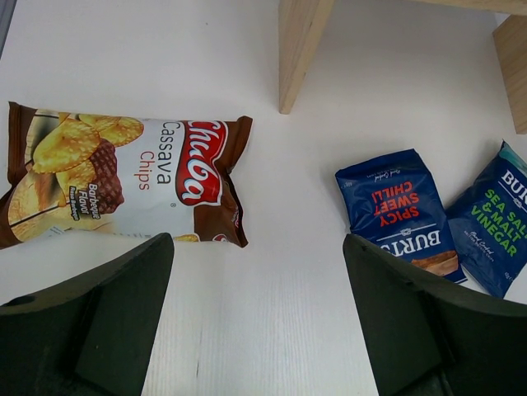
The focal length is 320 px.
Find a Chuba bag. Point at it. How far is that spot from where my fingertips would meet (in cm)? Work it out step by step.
Where the fingertips would meet: at (260, 242), depth ≈ 14.9 cm
Chuba bag: at (124, 176), depth ≈ 31.2 cm
Forward = object depth − fingertip depth = 31.2 − 14.9 = 16.3 cm
Right of the fingertips ≈ -13.5 cm
Down from the fingertips ≈ -4.3 cm
Distance = √(forward² + right² + down²) = √(16.3² + (-13.5)² + (-4.3)²) = 21.6 cm
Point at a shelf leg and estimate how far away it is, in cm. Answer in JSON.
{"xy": [300, 49], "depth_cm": 33.9}
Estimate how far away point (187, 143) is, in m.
0.33
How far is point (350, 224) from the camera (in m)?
0.41
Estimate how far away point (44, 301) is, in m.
0.07
